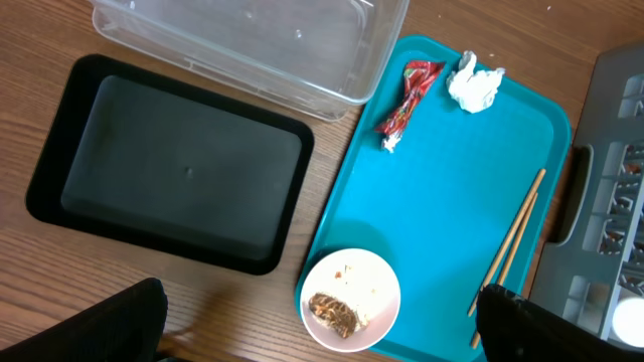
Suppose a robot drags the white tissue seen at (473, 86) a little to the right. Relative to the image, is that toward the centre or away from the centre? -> away from the centre
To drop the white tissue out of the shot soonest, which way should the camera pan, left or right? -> left
